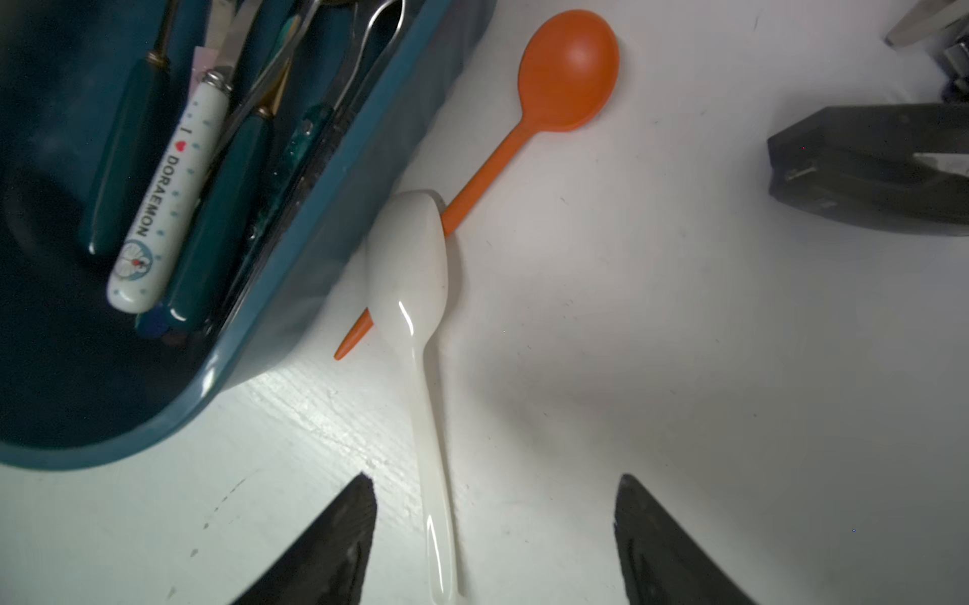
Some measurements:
Q1. What about the white patterned handle at <146, 261>, within 8cm of the jaw tips?
(A) Yes (B) No
A1. B

Q2. Is the gap between the fingertips and the white glossy spoon at <405, 240> smaller than 5cm?
(A) No (B) Yes
A2. A

Q3. Looking at the image, is the orange plastic spoon at <570, 61> situated on the gripper's left or right?
(A) left (B) right
A3. B

Q4. How much more forward travel do the fingers need to be level with the orange plastic spoon at <570, 61>?
(A) 6cm (B) 10cm
A4. B

Q5. Should the gripper go up or down in the onboard camera view so it's aimed squarely at the orange plastic spoon at <570, 61>?
(A) up (B) down
A5. A

